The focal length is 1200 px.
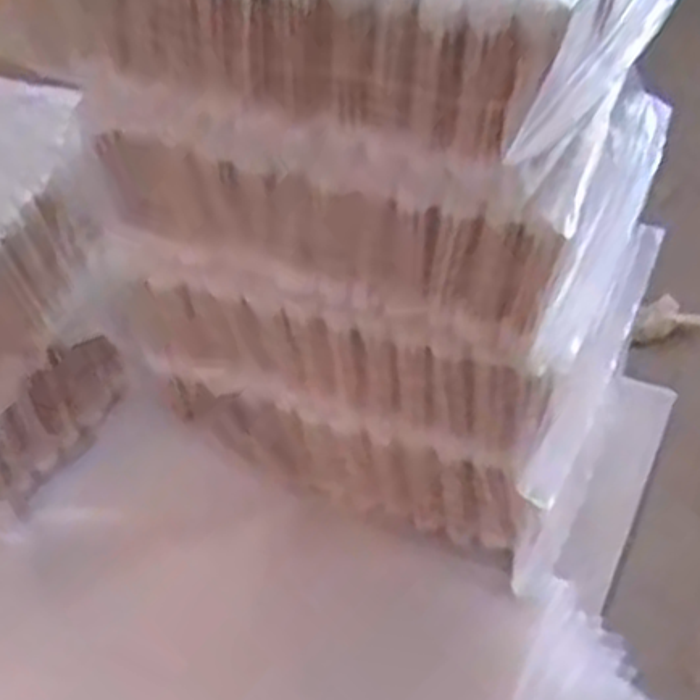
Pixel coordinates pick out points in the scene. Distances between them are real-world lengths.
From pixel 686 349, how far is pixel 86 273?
0.889m

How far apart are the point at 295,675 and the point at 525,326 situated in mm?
198

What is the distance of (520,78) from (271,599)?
276 mm

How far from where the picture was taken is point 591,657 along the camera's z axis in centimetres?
52.6

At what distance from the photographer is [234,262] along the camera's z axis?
0.515 meters

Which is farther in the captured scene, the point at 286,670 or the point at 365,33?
the point at 286,670

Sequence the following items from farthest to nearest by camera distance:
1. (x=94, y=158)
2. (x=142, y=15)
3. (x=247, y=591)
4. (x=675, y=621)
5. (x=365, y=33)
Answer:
1. (x=675, y=621)
2. (x=247, y=591)
3. (x=94, y=158)
4. (x=142, y=15)
5. (x=365, y=33)

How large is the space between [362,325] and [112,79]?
144 mm

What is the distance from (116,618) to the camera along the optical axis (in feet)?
1.846

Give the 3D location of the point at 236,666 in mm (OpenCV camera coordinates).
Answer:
(-52, 146, 551)

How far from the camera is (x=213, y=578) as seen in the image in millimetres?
563

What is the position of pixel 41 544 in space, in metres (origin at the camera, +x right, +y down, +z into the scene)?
(-0.149, 0.094, 0.576)

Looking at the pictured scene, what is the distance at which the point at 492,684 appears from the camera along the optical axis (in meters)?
0.523

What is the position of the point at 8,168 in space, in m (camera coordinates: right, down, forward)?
(-0.167, -0.089, 0.583)

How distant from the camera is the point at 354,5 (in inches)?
15.62

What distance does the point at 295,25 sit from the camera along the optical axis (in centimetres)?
41.4

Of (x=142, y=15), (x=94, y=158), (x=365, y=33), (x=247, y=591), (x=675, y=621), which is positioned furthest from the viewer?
(x=675, y=621)

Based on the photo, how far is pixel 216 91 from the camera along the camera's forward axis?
454 millimetres

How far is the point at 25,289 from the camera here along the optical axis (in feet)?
1.892

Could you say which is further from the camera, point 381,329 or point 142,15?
point 381,329

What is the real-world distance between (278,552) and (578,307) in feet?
0.611

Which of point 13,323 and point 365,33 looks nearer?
point 365,33

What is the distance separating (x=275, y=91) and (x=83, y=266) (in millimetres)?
198
